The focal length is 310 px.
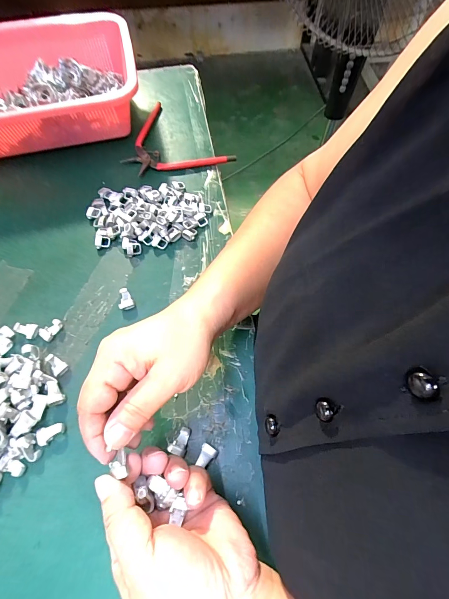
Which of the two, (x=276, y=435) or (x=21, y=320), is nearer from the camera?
(x=276, y=435)

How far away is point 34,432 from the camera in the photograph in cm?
27.5

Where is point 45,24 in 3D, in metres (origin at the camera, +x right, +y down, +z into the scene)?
(-0.248, -0.380, 0.426)

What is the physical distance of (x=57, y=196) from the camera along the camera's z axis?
400mm

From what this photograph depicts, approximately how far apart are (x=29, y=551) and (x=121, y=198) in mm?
357

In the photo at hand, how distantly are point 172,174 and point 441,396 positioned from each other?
39.1 cm

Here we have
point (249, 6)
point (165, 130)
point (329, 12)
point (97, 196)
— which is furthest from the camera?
point (249, 6)

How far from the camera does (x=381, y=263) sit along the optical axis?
0.492 ft

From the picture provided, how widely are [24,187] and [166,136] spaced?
0.203 metres

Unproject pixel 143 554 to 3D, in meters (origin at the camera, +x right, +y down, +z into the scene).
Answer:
(-0.043, 0.135, 0.164)

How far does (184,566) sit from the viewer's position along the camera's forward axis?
0.161 m

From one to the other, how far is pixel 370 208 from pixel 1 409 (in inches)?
12.55

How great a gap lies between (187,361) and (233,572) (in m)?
0.119

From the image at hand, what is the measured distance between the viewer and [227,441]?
0.273 m

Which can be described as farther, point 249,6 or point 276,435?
point 249,6

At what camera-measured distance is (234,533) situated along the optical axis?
7.44 inches

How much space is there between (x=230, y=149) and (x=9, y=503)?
155.7 centimetres

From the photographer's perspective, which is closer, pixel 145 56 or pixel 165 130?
pixel 165 130

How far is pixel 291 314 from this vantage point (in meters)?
0.185

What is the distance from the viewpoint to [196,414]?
0.929ft

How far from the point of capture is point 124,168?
0.415m

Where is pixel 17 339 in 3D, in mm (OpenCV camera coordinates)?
(-213, 41, 317)

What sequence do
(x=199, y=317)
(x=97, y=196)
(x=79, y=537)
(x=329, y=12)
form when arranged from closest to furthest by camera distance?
(x=199, y=317), (x=79, y=537), (x=97, y=196), (x=329, y=12)
